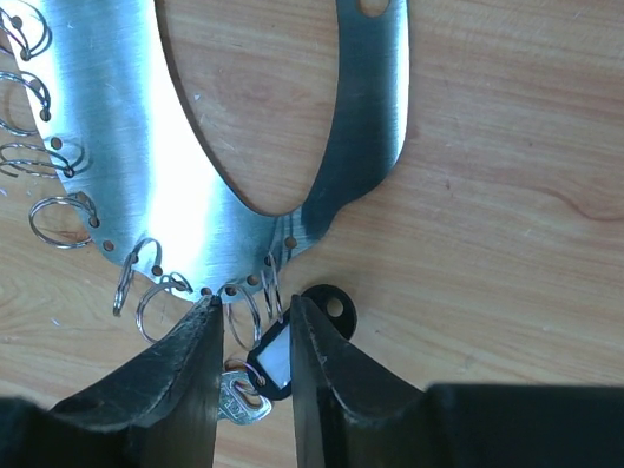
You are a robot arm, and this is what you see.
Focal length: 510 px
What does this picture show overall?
A gripper reaches toward a key and its tag, which hang from a curved metal plate with wire rings along its edge, on a wood-grain surface.
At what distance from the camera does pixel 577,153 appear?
15.1 cm
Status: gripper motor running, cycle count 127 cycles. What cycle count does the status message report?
The status message reports 127 cycles.
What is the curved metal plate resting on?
It is resting on a wood-grain surface.
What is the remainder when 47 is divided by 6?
The remainder is 5.
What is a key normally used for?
Opening a lock
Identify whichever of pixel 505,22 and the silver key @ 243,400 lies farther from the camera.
the silver key @ 243,400
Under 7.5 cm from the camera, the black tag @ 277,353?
nope
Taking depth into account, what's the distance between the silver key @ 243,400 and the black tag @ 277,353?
2.9 cm
